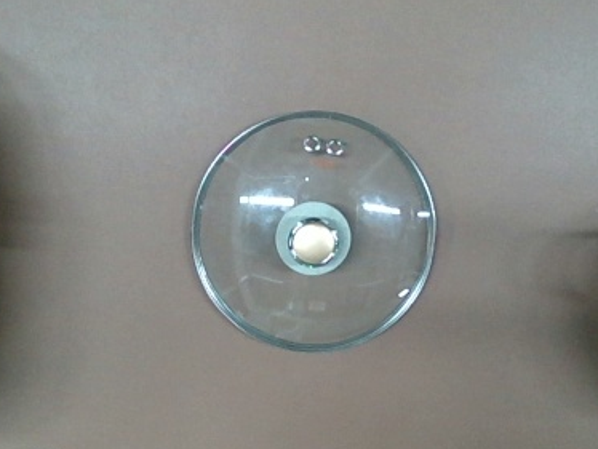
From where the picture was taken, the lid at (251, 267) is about 61.7 cm away.
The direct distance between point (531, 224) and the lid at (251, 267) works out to 28.0 cm.
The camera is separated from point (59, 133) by 60.2 cm.
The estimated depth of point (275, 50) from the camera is 59.4 cm.
